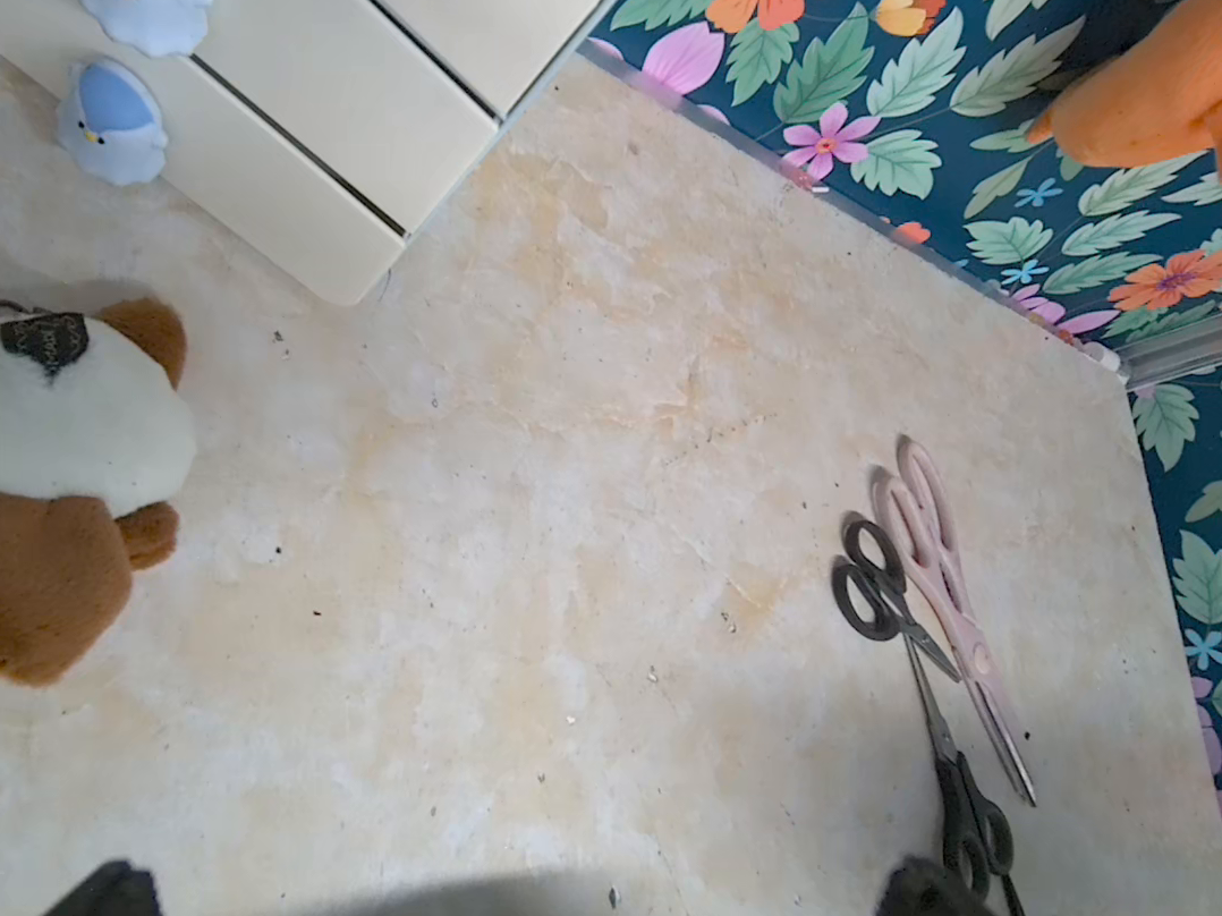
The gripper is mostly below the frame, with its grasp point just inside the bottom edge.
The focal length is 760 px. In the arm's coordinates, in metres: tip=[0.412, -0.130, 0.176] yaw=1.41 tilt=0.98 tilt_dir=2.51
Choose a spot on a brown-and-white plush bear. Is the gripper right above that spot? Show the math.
Brown-and-white plush bear: pixel (26, 435)
Where the gripper would land: (226, 829)
Offset right in the picture ≈ -0.068 m
Offset up in the picture ≈ 0.085 m
Picture right, in the arm's axes = (cos(yaw), sin(yaw)) = (cos(1.41), sin(1.41)) = (0.160, 0.987)
Picture up, in the arm's axes = (-sin(yaw), cos(yaw)) = (-0.987, 0.160)
Move = offset right × picture right + offset up × picture up = -0.068 × (0.160, 0.987) + 0.085 × (-0.987, 0.160) = (-0.095, -0.054) m
New position = tip + move = (0.412, -0.130) + (-0.095, -0.054) = (0.317, -0.184) m
Distance to move = √((-0.095)² + (-0.054)²) = 0.109 m
Lined up (within 0.02 m)? 0.109 ≥ 0.02, so no
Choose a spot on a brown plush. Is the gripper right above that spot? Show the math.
Brown plush: pixel (33, 558)
Where the gripper would land: (226, 829)
Offset right in the picture ≈ -0.061 m
Offset up in the picture ≈ 0.058 m
Picture right, in the arm's axes = (cos(yaw), sin(yaw)) = (cos(1.41), sin(1.41)) = (0.160, 0.987)
Picture up, in the arm's axes = (-sin(yaw), cos(yaw)) = (-0.987, 0.160)
Move = offset right × picture right + offset up × picture up = -0.061 × (0.160, 0.987) + 0.058 × (-0.987, 0.160) = (-0.067, -0.051) m
New position = tip + move = (0.412, -0.130) + (-0.067, -0.051) = (0.345, -0.181) m
Distance to move = √((-0.067)² + (-0.051)²) = 0.084 m
Lined up (within 0.02 m)? 0.084 ≥ 0.02, so no
